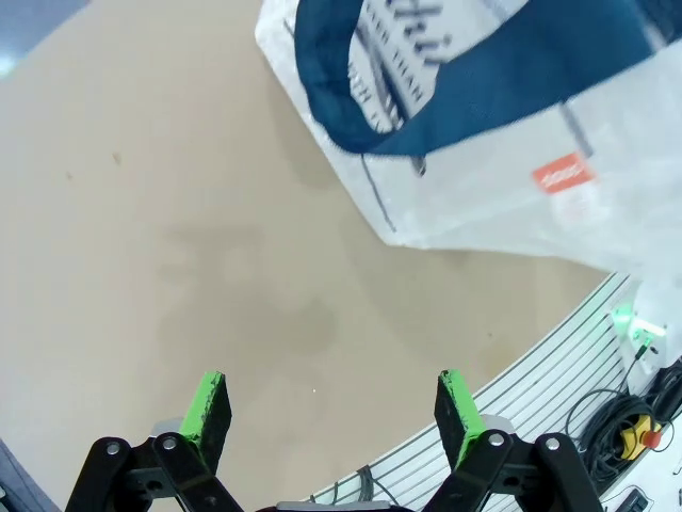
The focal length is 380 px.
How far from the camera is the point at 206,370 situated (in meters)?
0.364

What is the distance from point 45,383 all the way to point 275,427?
10.76 inches

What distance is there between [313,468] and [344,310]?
0.621 feet

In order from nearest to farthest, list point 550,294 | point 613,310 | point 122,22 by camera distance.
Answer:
point 122,22
point 550,294
point 613,310

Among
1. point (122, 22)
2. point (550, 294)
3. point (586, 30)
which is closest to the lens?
point (586, 30)

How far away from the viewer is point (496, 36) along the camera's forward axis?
133 millimetres

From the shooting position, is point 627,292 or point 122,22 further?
point 627,292

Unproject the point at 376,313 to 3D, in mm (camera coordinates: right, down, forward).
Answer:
(29, 37, 390)

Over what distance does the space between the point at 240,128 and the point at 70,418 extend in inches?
14.56

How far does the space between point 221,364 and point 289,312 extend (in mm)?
88

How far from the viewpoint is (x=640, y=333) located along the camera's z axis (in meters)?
0.621

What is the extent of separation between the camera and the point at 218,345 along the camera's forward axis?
363 millimetres

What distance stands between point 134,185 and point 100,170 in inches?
1.70

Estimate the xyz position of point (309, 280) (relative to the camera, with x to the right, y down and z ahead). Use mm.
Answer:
(-38, 3, 372)

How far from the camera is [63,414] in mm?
334

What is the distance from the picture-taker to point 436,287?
0.397 meters

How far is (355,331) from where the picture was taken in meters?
0.388

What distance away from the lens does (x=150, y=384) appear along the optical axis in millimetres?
354

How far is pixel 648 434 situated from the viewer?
59.4cm

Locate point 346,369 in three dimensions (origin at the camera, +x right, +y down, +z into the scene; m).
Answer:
(-0.002, 0.097, 0.392)

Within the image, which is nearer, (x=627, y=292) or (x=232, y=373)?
(x=232, y=373)

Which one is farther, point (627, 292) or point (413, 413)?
point (627, 292)

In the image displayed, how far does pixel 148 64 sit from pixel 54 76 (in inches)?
4.69
